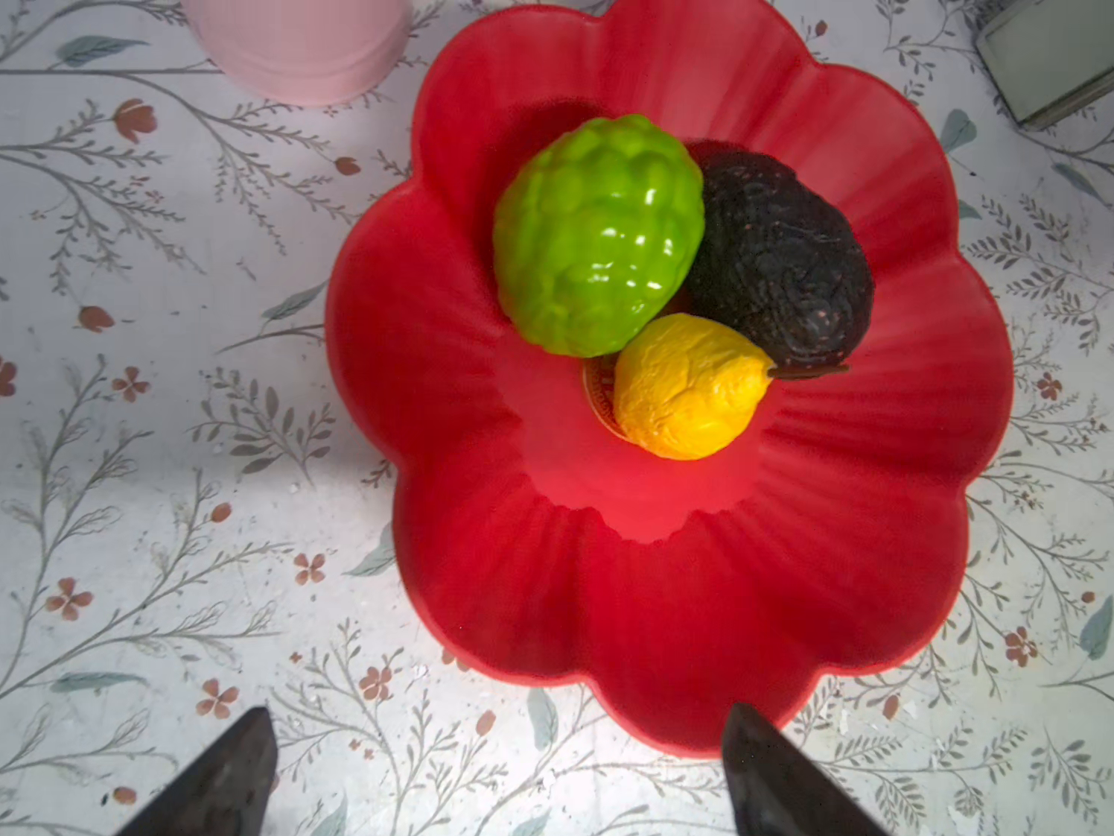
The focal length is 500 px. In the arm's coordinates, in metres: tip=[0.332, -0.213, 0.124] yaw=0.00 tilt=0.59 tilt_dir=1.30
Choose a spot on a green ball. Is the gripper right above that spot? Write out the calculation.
Green ball: at (593, 232)
Spot straight below the gripper: (456, 645)
Gap right in the picture: about 0.037 m
Gap up in the picture: about 0.115 m
Picture right, in the arm's axes = (cos(yaw), sin(yaw)) = (cos(0.00), sin(0.00)) = (1.000, 0.000)
Picture up, in the arm's axes = (-sin(yaw), cos(yaw)) = (0.000, 1.000)
Move = gap right * picture right + gap up * picture up = 0.037 * (1.000, 0.000) + 0.115 * (0.000, 1.000) = (0.037, 0.115) m
New position = tip + move = (0.332, -0.213) + (0.037, 0.115) = (0.369, -0.098) m
Distance to move = sqrt(0.037^2 + 0.115^2) = 0.121 m
Lined up (within 0.02 m)? 0.121 >= 0.02, so no
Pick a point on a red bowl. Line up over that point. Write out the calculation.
Red bowl: at (632, 604)
Spot straight below the gripper: (456, 645)
Gap right in the picture: about 0.073 m
Gap up in the picture: about 0.003 m
Picture right, in the arm's axes = (cos(yaw), sin(yaw)) = (cos(0.00), sin(0.00)) = (1.000, 0.000)
Picture up, in the arm's axes = (-sin(yaw), cos(yaw)) = (0.000, 1.000)
Move = gap right * picture right + gap up * picture up = 0.073 * (1.000, 0.000) + 0.003 * (0.000, 1.000) = (0.073, 0.003) m
New position = tip + move = (0.332, -0.213) + (0.073, 0.003) = (0.405, -0.210) m
Distance to move = sqrt(0.073^2 + 0.003^2) = 0.073 m
Already lined up (within 0.02 m)? 0.073 >= 0.02, so no
